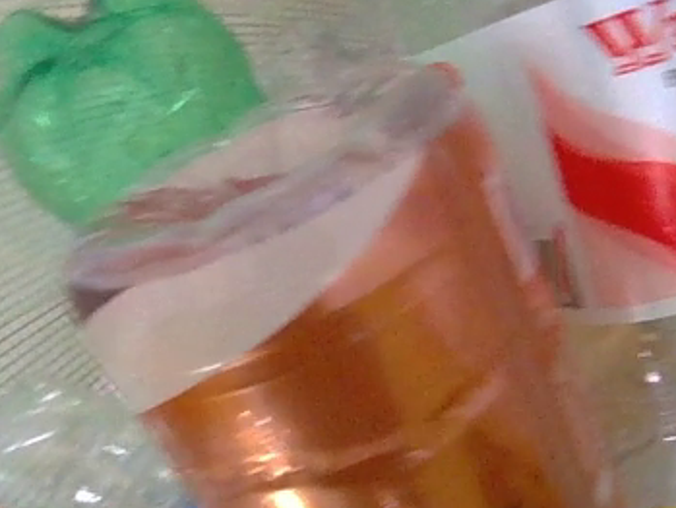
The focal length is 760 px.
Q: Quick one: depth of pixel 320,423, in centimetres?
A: roughly 9.8 cm
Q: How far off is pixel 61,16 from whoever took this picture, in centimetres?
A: roughly 19.1 cm
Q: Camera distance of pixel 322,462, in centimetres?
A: roughly 10.0 cm
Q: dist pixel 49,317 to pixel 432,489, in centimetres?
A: roughly 13.9 cm
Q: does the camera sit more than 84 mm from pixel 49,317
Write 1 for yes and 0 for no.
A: 1
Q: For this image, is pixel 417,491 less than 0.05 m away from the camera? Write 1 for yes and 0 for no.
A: 0
